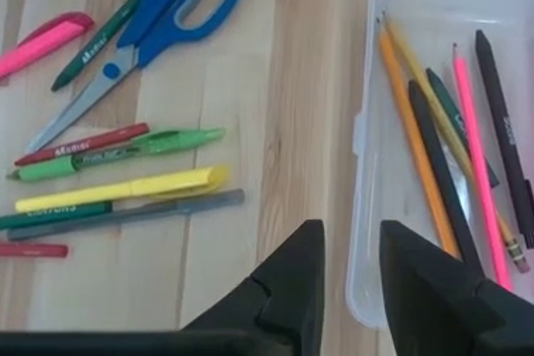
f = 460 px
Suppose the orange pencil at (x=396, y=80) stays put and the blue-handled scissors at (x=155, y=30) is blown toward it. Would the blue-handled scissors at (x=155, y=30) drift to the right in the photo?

Yes.

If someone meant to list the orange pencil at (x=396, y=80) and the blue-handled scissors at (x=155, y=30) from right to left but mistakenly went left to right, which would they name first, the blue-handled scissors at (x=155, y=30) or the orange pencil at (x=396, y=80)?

The blue-handled scissors.

